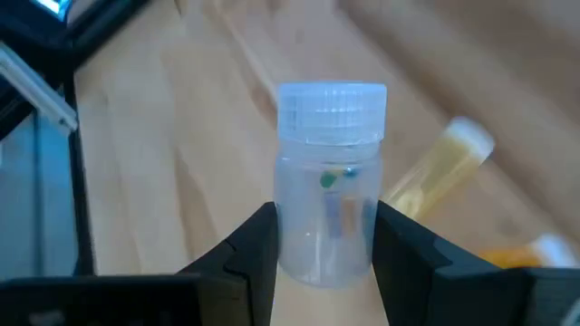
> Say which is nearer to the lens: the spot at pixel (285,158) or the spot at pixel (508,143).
spot at pixel (285,158)
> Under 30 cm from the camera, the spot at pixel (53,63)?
No
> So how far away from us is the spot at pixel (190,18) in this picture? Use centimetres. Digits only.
34.1
